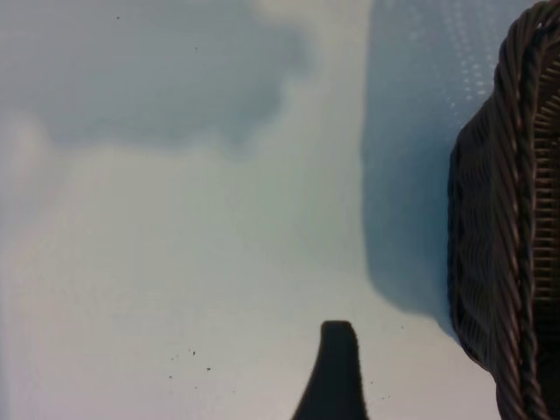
<question>what depth is the spot at (114, 266) at</question>
<answer>27.4 centimeters</answer>
<question>the depth at the spot at (167, 345)?</question>
<answer>27.6 centimeters</answer>
<question>Judging from the image, how far is the spot at (476, 50) from the spot at (230, 326)?</question>
<answer>25.4 centimeters</answer>
<question>The spot at (390, 57) is how far from the spot at (114, 266)?</question>
<answer>22.5 centimeters</answer>
